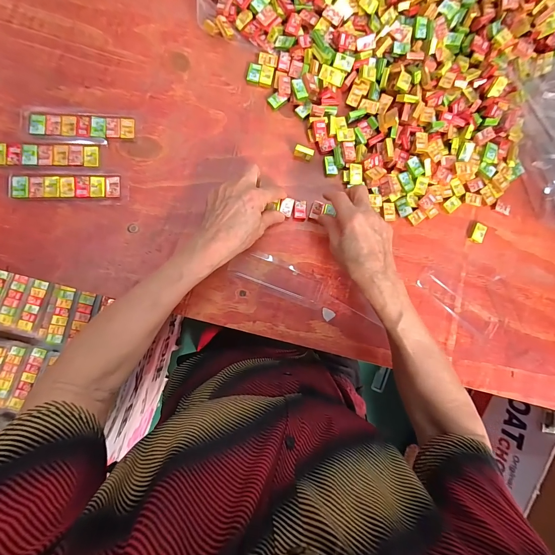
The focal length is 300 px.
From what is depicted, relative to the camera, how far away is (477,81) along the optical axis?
0.439 m

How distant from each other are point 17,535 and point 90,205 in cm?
32.4

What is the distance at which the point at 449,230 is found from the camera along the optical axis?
1.421 ft

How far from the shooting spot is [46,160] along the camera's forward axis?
36.0 centimetres

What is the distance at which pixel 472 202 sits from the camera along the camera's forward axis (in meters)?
0.436

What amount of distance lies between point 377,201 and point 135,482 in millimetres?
404

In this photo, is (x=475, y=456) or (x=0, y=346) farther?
(x=0, y=346)

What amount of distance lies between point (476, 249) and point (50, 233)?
0.571m

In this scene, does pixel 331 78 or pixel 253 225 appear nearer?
pixel 253 225

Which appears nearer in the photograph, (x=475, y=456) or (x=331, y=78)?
(x=475, y=456)

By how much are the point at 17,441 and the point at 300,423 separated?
0.765 feet

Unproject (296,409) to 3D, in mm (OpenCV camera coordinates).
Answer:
(21, 142, 320)

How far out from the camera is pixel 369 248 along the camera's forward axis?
0.323 metres

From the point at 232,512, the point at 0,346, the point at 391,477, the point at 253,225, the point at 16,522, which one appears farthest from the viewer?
the point at 0,346

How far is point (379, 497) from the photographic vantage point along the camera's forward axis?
0.816 ft

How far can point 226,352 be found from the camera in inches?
18.28

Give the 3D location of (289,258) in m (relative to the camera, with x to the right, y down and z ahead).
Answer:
(0.017, -0.026, 0.401)

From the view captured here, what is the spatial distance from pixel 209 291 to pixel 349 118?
1.008ft

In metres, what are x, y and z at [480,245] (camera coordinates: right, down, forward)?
(0.298, -0.048, 0.437)

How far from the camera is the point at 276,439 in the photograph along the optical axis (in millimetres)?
275

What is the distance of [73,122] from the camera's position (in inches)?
14.49

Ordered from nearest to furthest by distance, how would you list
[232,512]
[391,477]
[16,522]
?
[16,522] < [232,512] < [391,477]

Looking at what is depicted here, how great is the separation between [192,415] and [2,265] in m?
0.285
